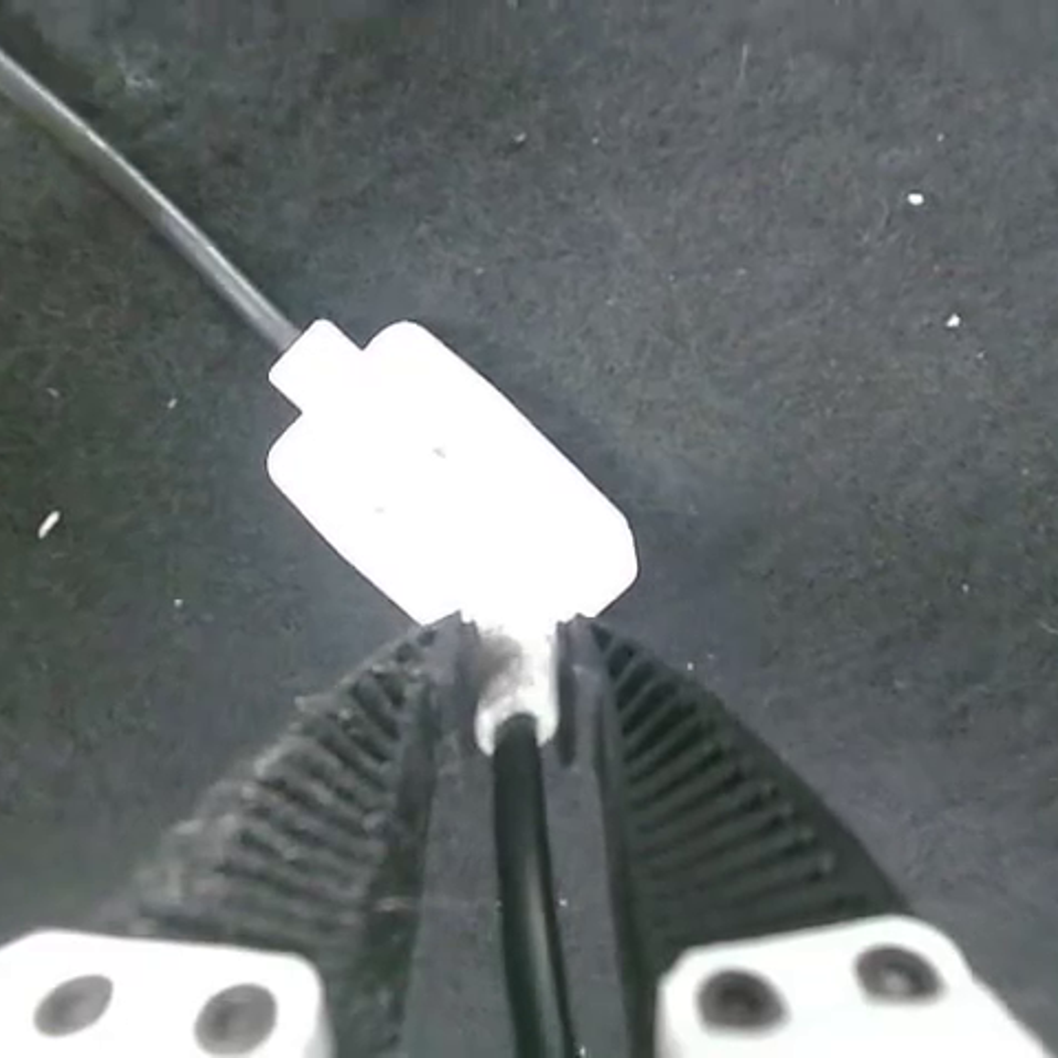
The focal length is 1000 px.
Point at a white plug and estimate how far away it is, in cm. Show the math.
Location: (448, 492)
Edges: (293, 346), (566, 619)
Size in the image = sqrt((566 - 293)^2 + (619 - 346)^2) = 386 px
True size: about 5.4 cm
Depth = focal length * true size / size in the image = 1000 * 5.4 / 386 = 14.0 cm
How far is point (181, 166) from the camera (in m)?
0.130
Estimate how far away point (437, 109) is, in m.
0.126
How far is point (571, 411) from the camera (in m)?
0.142
